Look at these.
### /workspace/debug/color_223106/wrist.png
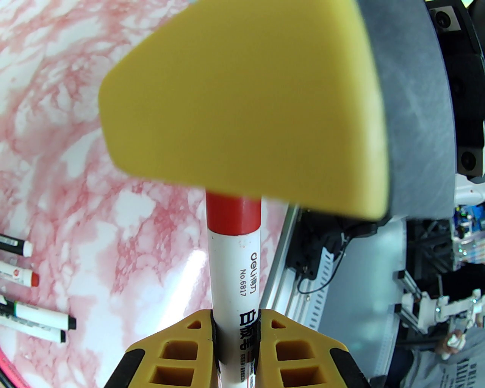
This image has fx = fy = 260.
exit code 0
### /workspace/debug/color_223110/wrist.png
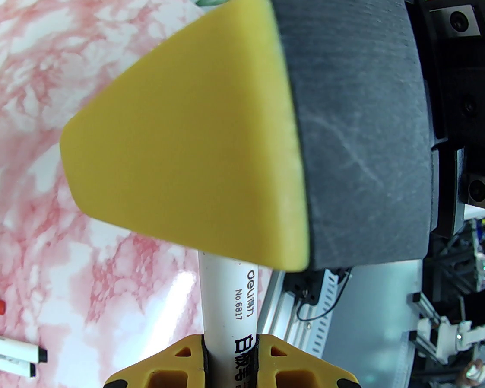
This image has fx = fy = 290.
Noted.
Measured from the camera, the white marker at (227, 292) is seven centimetres away.
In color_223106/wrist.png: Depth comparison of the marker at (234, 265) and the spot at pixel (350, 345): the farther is the spot at pixel (350, 345).
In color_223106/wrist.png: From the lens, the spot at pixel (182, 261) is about twenty-seven centimetres away.
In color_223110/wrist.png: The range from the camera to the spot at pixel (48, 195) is twenty-two centimetres.
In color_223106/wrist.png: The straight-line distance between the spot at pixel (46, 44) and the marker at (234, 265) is thirty-seven centimetres.
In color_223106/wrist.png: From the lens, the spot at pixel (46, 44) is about twenty-two centimetres away.
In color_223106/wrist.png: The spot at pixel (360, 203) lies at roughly three centimetres from the camera.
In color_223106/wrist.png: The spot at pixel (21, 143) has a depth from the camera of nineteen centimetres.
